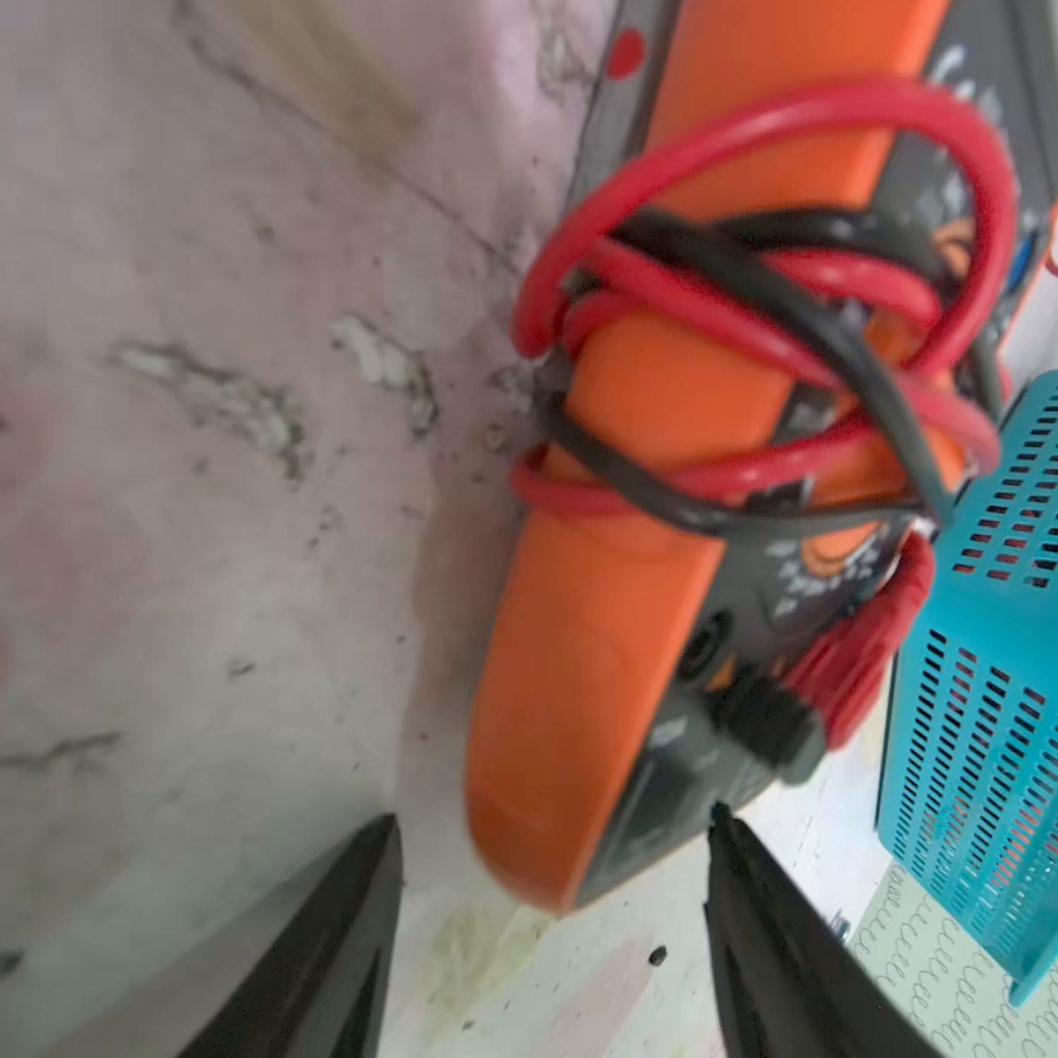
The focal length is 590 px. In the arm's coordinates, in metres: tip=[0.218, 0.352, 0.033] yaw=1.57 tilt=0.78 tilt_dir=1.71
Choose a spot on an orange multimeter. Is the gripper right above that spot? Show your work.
Orange multimeter: at (622, 596)
Going straight down, the gripper lands at: (479, 796)
Gap right in the image ~ 0.004 m
Gap up in the image ~ 0.047 m
Image right, in the arm's axes = (cos(yaw), sin(yaw)) = (cos(1.57), sin(1.57)) = (0.001, 1.000)
Image up, in the arm's axes = (-sin(yaw), cos(yaw)) = (-1.000, 0.001)
Move = gap right * image right + gap up * image up = 0.004 * (0.001, 1.000) + 0.047 * (-1.000, 0.001) = (-0.047, 0.004) m
New position = tip + move = (0.218, 0.352) + (-0.047, 0.004) = (0.171, 0.356) m
Length of the move = sqrt((-0.047)**2 + 0.004**2) = 0.047 m
Lined up (within 0.02 m)? 0.047 >= 0.02, so no
